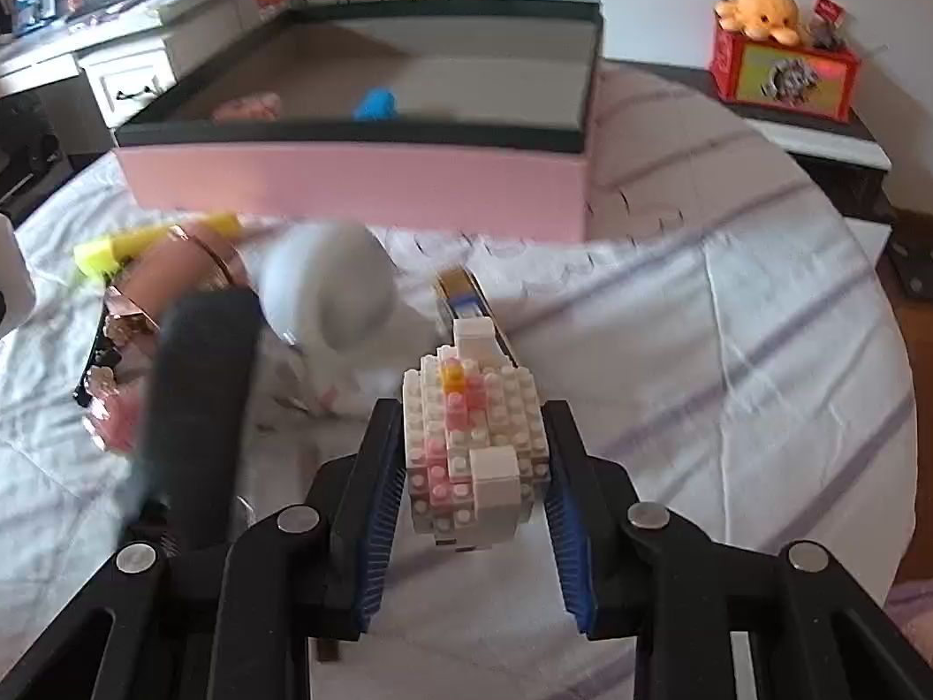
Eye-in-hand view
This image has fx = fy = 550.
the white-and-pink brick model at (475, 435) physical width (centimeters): 3
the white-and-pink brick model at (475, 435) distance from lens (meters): 0.10
